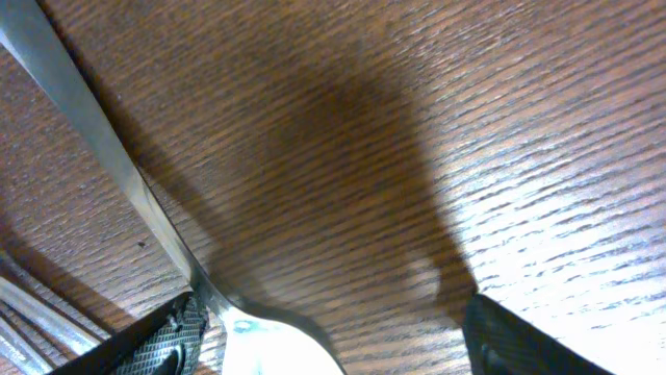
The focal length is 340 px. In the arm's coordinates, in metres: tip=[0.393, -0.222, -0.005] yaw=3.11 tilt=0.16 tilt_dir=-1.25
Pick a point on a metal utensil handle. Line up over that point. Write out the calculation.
Metal utensil handle: at (28, 38)
Spot straight below the gripper: (330, 300)
Offset right in the picture ≈ -0.074 m
Offset up in the picture ≈ 0.072 m
Picture right, in the arm's axes = (cos(yaw), sin(yaw)) = (cos(3.11), sin(3.11)) = (-1.000, 0.032)
Picture up, in the arm's axes = (-sin(yaw), cos(yaw)) = (-0.032, -1.000)
Move = offset right × picture right + offset up × picture up = -0.074 × (-1.000, 0.032) + 0.072 × (-0.032, -1.000) = (0.072, -0.074) m
Goal = tip + move = (0.393, -0.222) + (0.072, -0.074) = (0.465, -0.296) m
Distance to move = √(0.072² + (-0.074)²) = 0.103 m
Lined up before moving (within 0.02 m)? 0.103 ≥ 0.02, so no
